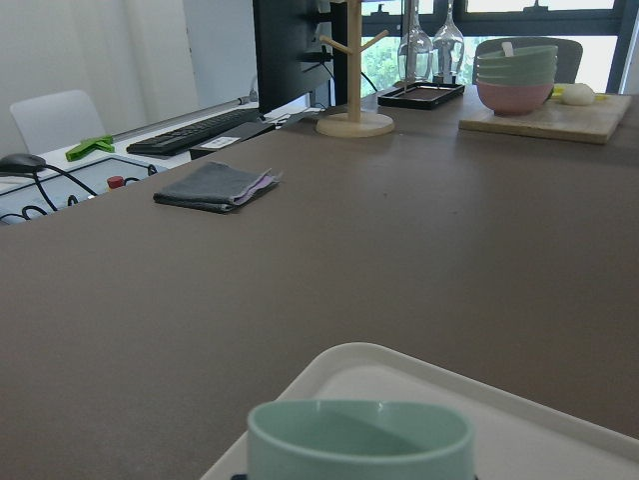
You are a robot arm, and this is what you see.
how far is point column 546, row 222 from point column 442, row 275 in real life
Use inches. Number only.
6.4
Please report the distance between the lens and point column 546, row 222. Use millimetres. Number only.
493
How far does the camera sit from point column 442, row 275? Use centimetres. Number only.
41.2
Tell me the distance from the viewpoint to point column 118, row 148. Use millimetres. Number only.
1234
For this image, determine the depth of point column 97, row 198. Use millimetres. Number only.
621
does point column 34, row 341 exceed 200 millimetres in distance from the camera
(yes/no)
Yes.
